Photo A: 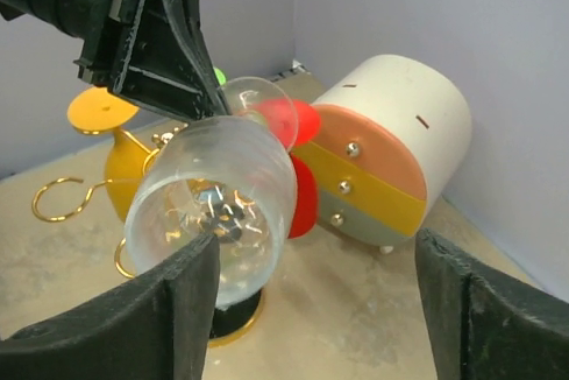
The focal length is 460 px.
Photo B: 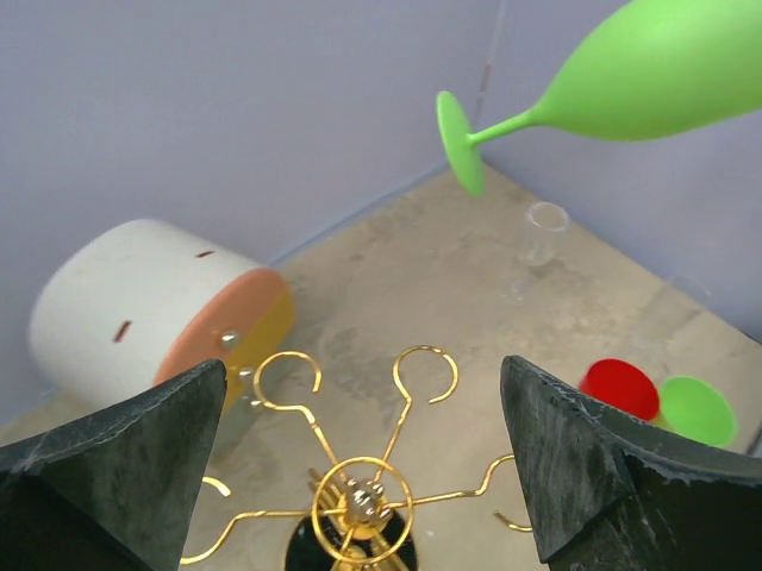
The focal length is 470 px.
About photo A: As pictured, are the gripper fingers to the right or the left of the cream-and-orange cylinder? left
